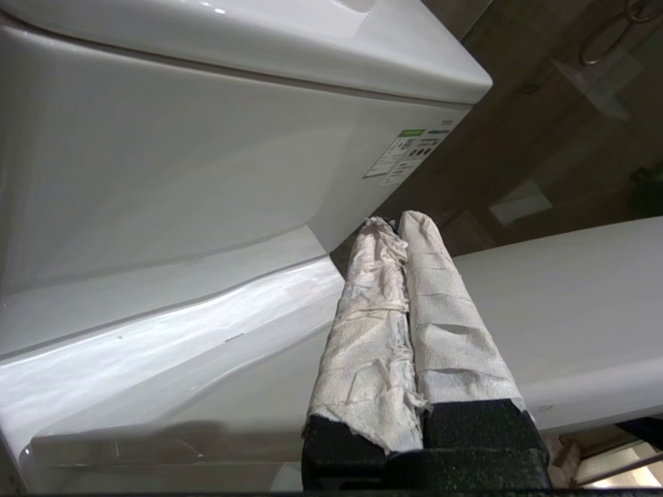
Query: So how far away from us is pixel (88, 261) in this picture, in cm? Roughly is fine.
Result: 29 cm
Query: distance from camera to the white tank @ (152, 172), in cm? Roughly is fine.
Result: 25 cm
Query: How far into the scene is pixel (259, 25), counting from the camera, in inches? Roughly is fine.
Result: 8 in
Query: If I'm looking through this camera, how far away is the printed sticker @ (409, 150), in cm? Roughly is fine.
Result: 42 cm
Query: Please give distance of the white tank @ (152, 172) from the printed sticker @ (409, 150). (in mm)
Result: 249 mm
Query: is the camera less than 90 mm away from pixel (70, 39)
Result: no
